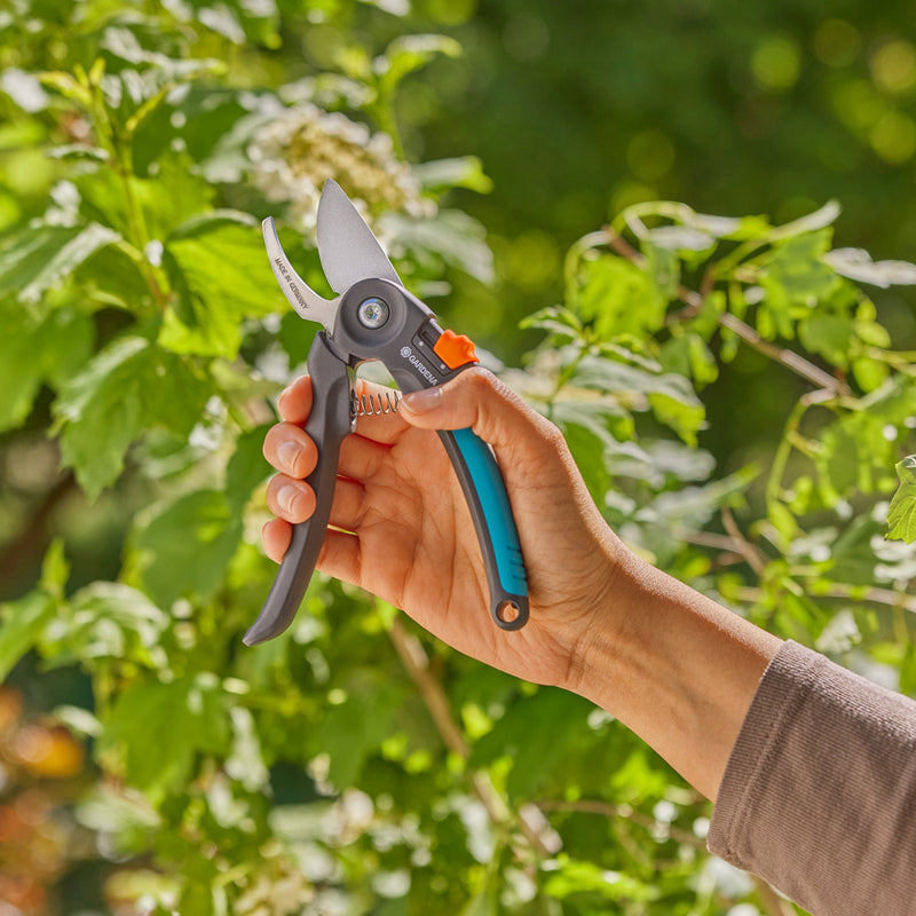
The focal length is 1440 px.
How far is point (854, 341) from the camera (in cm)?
73.2
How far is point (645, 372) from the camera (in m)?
0.682
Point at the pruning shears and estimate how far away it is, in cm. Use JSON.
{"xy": [337, 402], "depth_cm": 59.8}
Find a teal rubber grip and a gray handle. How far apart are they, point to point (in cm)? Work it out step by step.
Teal rubber grip: at (494, 513), depth ≈ 56.6 cm
Gray handle: at (323, 487), depth ≈ 60.3 cm
Difference across the image ≈ 7.1 cm
Depth difference = 60.3 - 56.6 = 3.7 cm
Total distance = √(difference across the image² + depth difference²) = √(7.1² + 3.7²) = 8.0 cm
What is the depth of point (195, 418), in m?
0.669
